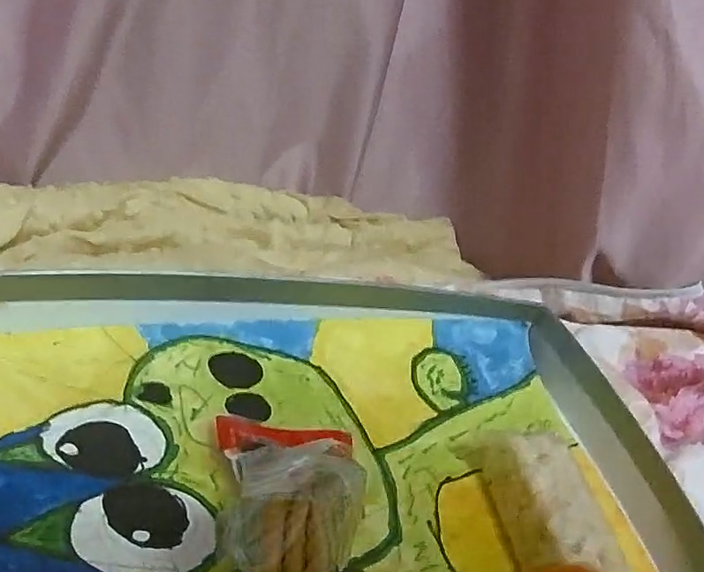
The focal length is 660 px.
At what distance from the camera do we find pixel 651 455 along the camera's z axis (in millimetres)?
302

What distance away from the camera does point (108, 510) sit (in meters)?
0.217

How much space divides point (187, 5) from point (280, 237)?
0.187m

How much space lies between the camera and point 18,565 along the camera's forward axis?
18.7 cm

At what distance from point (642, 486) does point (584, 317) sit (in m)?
0.148

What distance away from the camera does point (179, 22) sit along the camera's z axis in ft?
1.368

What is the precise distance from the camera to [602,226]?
1.462 ft

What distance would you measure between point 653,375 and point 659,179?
0.440 ft

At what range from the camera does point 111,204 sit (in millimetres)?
440

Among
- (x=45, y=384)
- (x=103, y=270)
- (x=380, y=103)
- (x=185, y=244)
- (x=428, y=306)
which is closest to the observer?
(x=45, y=384)

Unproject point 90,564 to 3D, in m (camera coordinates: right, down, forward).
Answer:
(-0.090, 0.093, 0.197)

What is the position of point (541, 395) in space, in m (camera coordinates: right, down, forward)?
(0.108, 0.059, 0.358)

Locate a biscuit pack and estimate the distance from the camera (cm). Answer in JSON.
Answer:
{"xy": [295, 532], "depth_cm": 13.4}

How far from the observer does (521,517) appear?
25.8 centimetres

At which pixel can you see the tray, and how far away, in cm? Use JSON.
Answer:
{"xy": [600, 382], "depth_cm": 33.9}

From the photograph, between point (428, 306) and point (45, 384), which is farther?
point (428, 306)

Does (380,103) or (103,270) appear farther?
(380,103)

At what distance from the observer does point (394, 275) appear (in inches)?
19.58
